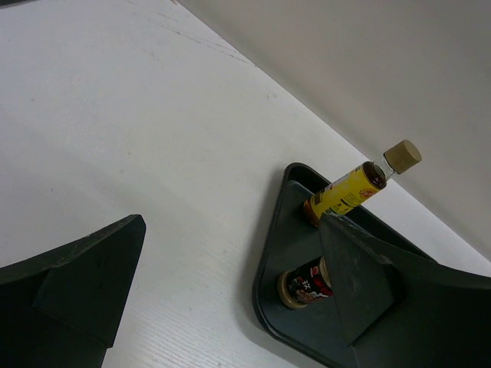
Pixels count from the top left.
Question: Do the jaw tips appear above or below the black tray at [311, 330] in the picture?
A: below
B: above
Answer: B

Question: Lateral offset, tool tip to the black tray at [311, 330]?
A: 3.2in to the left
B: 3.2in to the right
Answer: B

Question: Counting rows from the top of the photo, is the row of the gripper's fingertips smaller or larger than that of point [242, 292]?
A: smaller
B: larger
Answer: A

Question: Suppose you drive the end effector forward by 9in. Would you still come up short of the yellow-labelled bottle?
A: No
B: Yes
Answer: A

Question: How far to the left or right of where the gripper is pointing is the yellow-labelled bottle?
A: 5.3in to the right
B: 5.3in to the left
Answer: A

